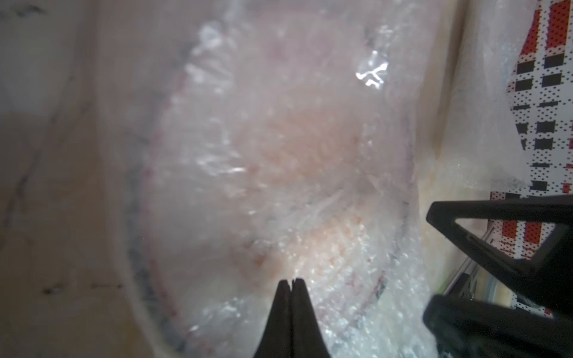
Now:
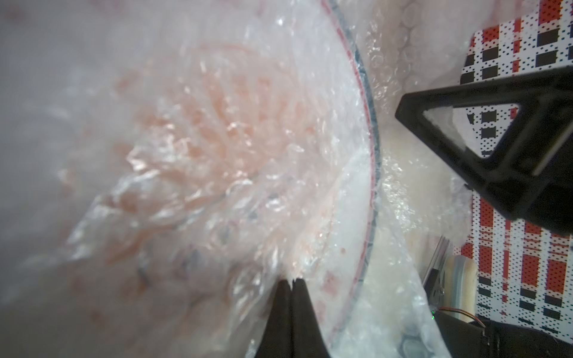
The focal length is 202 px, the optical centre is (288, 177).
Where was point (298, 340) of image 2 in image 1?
on the gripper
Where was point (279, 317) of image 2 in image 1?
on the gripper
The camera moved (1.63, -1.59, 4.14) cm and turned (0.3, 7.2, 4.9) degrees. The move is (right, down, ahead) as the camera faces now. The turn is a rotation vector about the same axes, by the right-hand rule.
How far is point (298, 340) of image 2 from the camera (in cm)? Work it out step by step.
Same point in image 1: it moves with the camera, so can't triangulate
Estimated depth: about 6.1 cm
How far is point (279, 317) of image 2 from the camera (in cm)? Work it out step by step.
Same point in image 1: it moves with the camera, so can't triangulate
Estimated depth: about 7.0 cm
